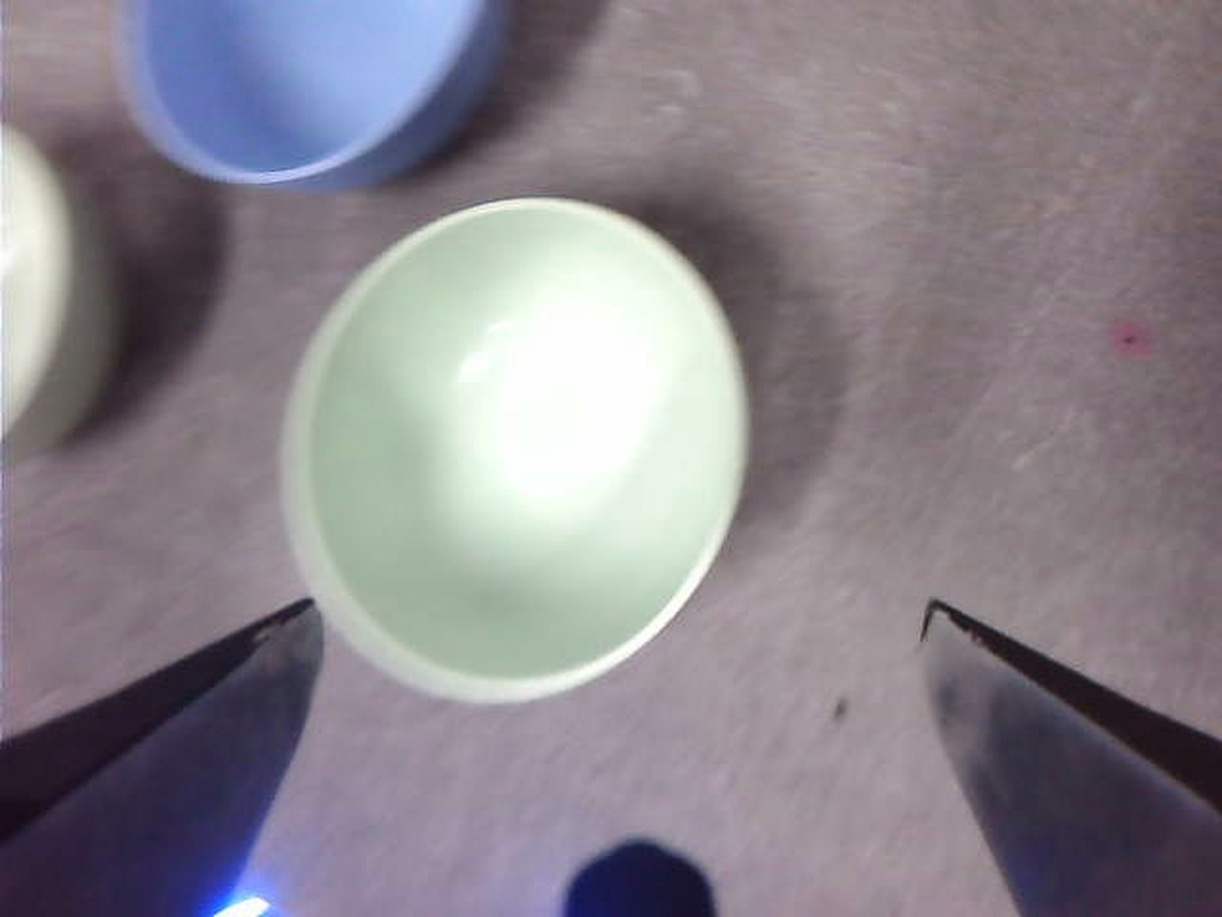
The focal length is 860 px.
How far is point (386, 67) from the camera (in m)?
0.323
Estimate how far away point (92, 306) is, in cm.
31.1
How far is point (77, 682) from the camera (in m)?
0.337
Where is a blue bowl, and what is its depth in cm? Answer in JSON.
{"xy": [298, 94], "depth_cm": 32.7}
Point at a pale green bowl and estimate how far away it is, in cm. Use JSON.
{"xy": [516, 430], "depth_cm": 29.1}
